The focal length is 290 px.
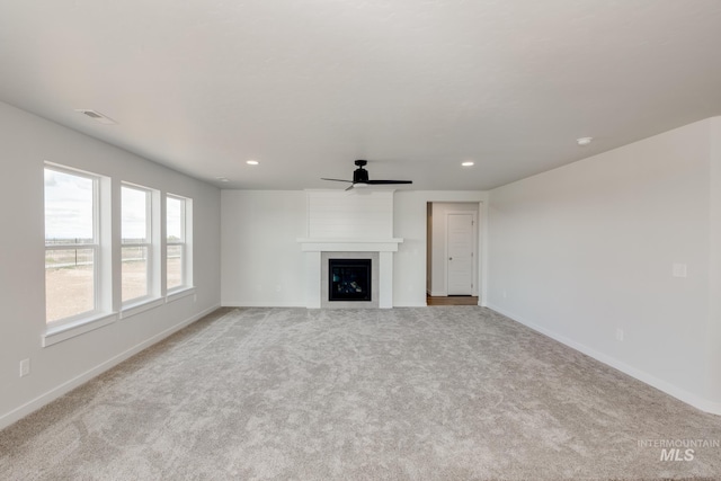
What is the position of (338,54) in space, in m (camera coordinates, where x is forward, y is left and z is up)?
(1.53, 0.11, 0.97)

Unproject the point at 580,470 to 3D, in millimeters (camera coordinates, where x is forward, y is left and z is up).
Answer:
(1752, -1314, -1371)

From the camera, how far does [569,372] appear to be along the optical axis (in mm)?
3059

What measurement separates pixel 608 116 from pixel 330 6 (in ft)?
7.75

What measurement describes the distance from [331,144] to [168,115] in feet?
4.61

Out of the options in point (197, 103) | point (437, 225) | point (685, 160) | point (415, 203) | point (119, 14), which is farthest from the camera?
point (437, 225)

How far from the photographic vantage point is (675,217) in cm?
263

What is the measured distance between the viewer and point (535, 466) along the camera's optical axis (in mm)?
1782

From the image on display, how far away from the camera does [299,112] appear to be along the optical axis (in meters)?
2.24

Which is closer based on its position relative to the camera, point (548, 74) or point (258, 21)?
point (258, 21)

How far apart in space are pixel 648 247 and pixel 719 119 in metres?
1.15

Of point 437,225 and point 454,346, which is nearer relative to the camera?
point 454,346

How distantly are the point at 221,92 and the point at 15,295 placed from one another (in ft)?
7.28

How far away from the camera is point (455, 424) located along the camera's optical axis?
7.23ft

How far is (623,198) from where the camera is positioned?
10.2ft

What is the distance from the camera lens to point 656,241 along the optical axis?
9.14ft

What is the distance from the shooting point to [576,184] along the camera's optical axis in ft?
12.2

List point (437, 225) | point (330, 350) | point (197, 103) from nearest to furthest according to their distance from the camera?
point (197, 103)
point (330, 350)
point (437, 225)

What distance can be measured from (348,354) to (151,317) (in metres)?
2.62

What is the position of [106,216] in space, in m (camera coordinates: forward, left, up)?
(3.13, 2.71, 0.25)

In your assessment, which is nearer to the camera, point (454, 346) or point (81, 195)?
point (81, 195)

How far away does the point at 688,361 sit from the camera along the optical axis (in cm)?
251

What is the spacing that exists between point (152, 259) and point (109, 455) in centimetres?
271
